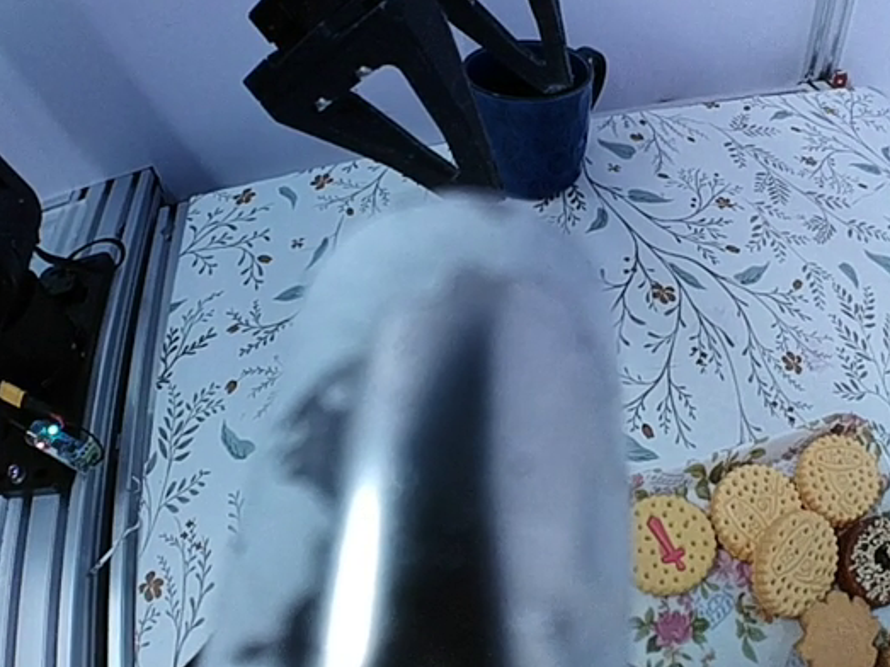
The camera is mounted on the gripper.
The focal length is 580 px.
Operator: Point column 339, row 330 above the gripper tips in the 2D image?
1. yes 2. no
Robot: 1. yes
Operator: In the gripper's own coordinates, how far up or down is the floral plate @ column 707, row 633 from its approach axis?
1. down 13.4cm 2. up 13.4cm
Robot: 1. down 13.4cm
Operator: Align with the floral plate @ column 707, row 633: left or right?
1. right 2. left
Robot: 1. right
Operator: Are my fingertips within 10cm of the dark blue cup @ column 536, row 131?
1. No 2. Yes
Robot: 1. No
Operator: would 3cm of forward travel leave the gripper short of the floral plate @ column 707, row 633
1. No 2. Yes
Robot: 2. Yes
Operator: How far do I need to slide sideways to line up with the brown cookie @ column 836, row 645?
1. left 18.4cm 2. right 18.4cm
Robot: 2. right 18.4cm
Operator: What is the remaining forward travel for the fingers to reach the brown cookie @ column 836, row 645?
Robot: 1.1cm.
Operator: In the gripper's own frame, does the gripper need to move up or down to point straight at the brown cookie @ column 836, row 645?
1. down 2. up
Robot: 1. down
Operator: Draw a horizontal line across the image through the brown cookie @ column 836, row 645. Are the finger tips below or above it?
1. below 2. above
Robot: 2. above
